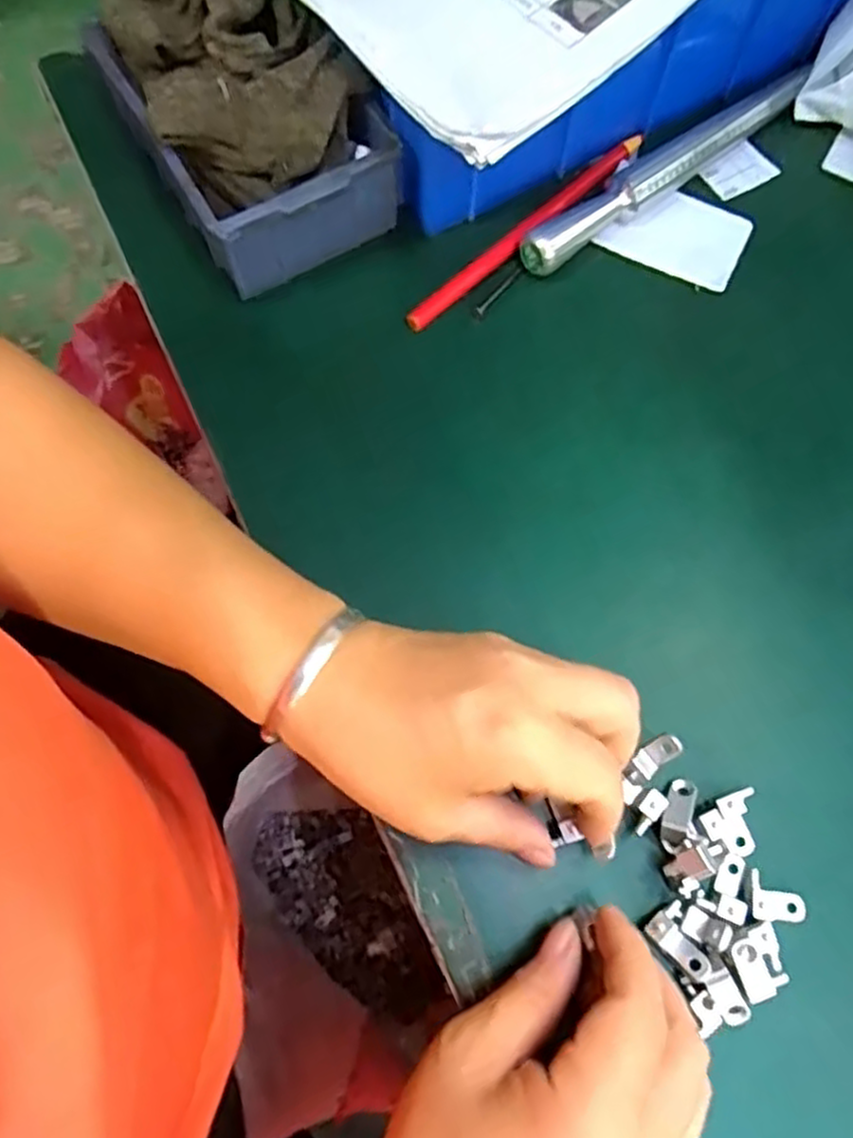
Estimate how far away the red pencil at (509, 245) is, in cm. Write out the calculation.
Edge pixels: (408, 327), (642, 138)
Actual size across the view ≈ 15.1 cm
Size in pixels = √((642 - 408)² + (327 - 138)²) = 301 px
Focal length ≈ 720 px
Depth = focal length · actual size / size in pixels = 720 · 15.1 / 301 = 36.1 cm
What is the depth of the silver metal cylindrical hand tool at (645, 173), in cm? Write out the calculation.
Edge pixels: (522, 265), (809, 70)
Actual size across the view ≈ 17.8 cm
Size in pixels = √((809 - 522)² + (265 - 70)²) = 347 px
Depth = focal length · actual size / size in pixels = 720 · 17.8 / 347 = 36.9 cm
